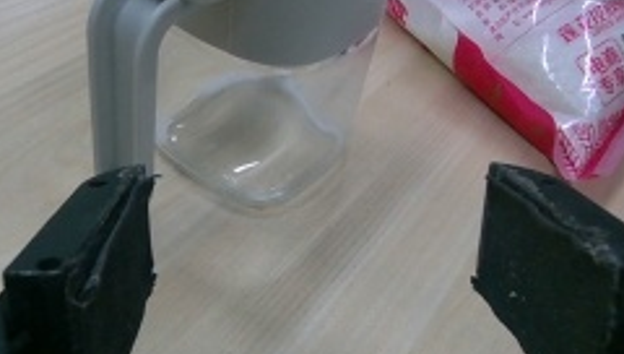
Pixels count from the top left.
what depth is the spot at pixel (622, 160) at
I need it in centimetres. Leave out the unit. 27.8
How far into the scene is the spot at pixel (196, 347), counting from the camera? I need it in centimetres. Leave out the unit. 17.6
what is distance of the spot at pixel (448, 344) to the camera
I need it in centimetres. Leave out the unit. 19.2
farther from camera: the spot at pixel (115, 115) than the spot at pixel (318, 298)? No.
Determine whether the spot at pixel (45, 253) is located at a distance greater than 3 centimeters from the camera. Yes.
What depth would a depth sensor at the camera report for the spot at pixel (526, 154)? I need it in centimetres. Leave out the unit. 27.0
